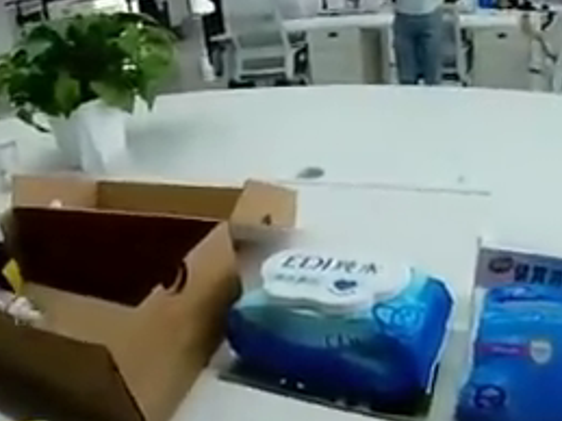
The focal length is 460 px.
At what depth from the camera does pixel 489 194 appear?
1.747 feet

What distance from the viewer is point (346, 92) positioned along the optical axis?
3.563 feet

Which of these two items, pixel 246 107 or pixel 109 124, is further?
pixel 246 107

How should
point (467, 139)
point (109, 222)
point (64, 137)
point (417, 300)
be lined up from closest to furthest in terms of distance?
point (417, 300) → point (109, 222) → point (467, 139) → point (64, 137)

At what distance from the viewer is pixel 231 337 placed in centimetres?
32.3

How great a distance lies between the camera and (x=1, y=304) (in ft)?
1.196

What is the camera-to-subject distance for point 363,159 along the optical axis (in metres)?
0.680

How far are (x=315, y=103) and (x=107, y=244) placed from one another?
714 mm

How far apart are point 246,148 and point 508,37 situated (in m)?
2.635

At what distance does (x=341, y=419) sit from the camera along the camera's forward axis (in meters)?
0.278

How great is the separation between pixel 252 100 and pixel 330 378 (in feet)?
3.027

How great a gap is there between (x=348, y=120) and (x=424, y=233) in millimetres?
452

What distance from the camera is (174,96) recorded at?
134.2cm

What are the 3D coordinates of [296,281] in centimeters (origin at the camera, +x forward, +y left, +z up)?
(31.3, -1.1, -4.9)

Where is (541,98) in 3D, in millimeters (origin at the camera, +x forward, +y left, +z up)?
(911, -595, 261)

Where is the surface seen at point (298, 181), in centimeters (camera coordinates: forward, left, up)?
(63.4, -2.4, 4.0)

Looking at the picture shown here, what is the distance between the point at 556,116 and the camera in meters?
0.790

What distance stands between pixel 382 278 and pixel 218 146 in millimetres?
583

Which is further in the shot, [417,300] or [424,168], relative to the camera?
[424,168]

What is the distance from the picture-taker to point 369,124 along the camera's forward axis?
0.836 meters

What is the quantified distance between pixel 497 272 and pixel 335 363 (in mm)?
146

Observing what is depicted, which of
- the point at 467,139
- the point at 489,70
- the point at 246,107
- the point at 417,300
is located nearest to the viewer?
the point at 417,300

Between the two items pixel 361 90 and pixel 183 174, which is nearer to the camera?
pixel 183 174
